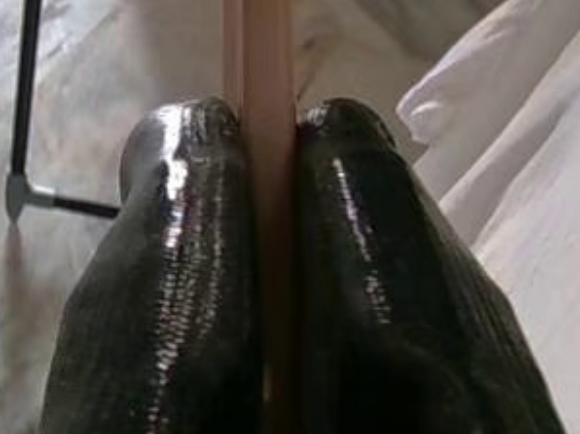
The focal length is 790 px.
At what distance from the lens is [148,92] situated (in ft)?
3.440

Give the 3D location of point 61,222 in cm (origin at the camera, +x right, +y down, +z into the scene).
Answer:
(-27.2, 0.8, 92.5)

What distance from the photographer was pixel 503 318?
0.235 feet

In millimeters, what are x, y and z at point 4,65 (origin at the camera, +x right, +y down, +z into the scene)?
(-381, -201, 1012)

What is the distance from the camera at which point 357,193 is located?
0.245 feet

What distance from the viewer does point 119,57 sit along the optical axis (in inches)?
41.98

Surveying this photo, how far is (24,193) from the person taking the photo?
2.895 ft

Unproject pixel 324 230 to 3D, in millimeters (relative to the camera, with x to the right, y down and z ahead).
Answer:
(3, 1, 74)

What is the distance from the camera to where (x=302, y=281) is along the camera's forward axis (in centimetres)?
7.7

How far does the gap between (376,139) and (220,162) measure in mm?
16

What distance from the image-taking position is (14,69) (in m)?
1.013

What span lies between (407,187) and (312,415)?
2.2 centimetres

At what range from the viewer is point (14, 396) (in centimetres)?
82.0

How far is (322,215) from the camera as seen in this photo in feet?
0.246
